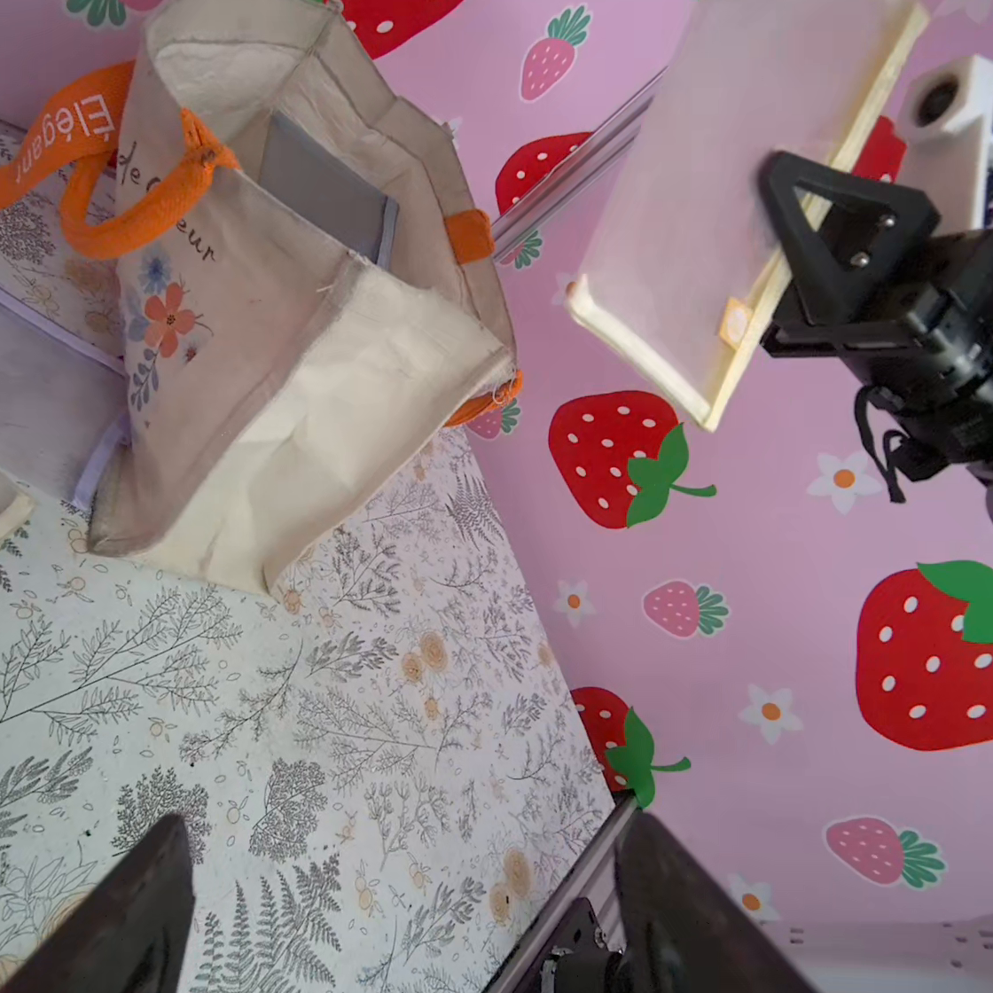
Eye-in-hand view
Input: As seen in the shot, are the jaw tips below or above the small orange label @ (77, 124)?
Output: Below.
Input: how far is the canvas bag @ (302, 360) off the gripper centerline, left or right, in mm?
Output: Left by 59mm.
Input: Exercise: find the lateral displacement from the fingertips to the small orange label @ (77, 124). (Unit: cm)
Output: Left by 20.7cm.
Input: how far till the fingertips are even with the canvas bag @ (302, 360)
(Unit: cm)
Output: Roughly 24.4cm.
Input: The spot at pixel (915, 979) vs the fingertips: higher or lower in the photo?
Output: Lower.
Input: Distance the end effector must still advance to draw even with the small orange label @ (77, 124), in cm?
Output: Roughly 36.0cm.
